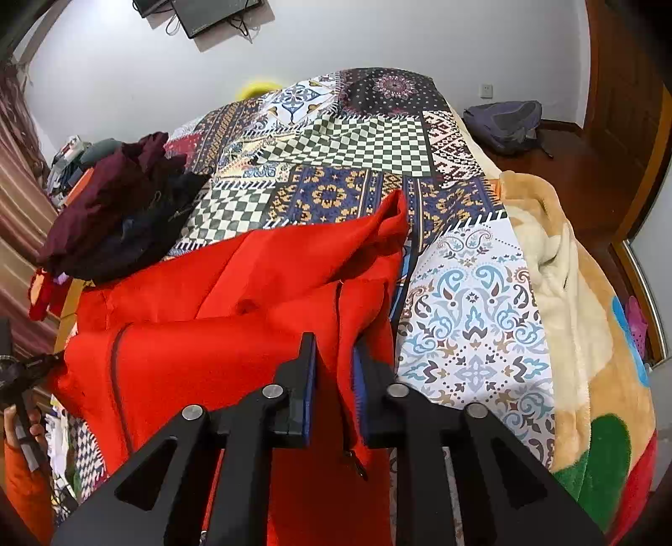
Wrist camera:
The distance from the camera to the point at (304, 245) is 21.8 cm.
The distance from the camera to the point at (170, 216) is 32.6 cm.
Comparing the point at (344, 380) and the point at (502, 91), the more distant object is the point at (502, 91).
